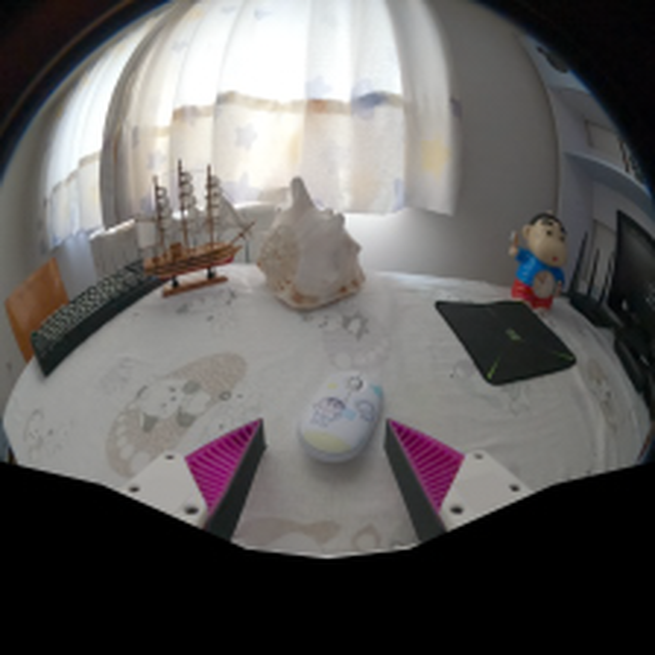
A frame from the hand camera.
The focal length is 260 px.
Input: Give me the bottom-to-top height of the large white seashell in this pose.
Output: 15.2 centimeters
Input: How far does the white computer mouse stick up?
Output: 2.6 centimeters
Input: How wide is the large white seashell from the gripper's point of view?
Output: 17.0 centimeters
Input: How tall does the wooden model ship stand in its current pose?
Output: 18.1 centimeters
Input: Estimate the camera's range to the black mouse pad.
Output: 32.4 centimeters
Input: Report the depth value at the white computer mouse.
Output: 19.3 centimeters
